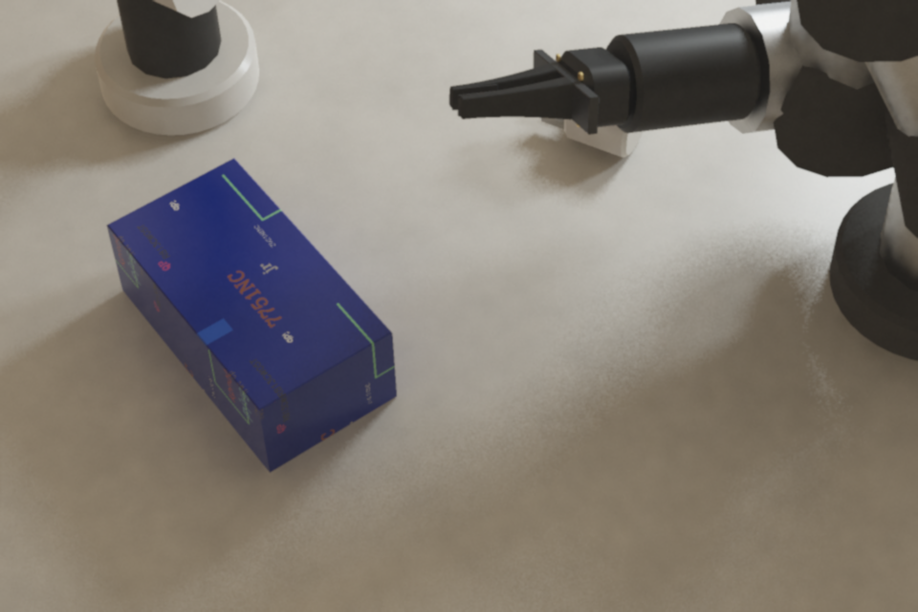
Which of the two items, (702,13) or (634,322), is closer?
(634,322)

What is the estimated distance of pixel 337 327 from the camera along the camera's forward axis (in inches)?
44.21

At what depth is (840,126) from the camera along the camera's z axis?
1.129 meters

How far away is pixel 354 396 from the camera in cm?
114.1

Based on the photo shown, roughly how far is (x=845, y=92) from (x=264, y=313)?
0.361 meters

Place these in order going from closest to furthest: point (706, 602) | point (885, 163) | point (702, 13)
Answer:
point (706, 602)
point (885, 163)
point (702, 13)

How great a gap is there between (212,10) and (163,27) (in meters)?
0.040

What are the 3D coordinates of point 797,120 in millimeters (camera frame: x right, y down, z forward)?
(198, -109, 1124)

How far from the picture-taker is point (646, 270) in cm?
123.0

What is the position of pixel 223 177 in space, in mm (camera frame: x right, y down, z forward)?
(-147, -80, 1197)

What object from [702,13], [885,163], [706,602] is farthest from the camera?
[702,13]

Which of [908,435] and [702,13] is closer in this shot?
[908,435]

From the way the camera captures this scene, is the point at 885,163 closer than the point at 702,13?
Yes

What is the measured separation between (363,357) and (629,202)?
0.799ft

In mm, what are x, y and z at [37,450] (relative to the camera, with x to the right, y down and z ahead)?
(-252, 87, 1152)

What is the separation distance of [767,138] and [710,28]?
0.646 feet

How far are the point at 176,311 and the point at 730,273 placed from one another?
353 mm

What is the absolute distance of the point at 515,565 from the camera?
109.8 cm

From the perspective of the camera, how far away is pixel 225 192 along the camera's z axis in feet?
3.901

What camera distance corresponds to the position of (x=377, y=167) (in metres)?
1.288

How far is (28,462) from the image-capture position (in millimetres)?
1147

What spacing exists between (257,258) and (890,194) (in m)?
0.386

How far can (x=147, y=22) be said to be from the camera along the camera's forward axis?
4.117 ft
